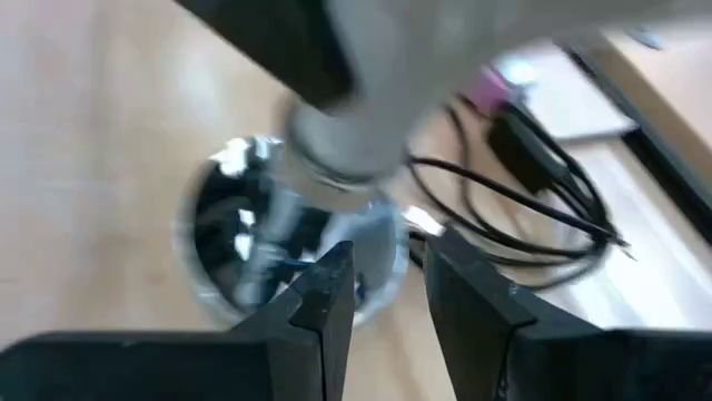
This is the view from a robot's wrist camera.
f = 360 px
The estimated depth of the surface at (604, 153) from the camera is 31.3 cm.
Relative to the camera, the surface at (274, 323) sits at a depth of 6.2 cm.
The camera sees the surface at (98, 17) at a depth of 19.8 cm.
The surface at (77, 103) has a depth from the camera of 16.8 cm.
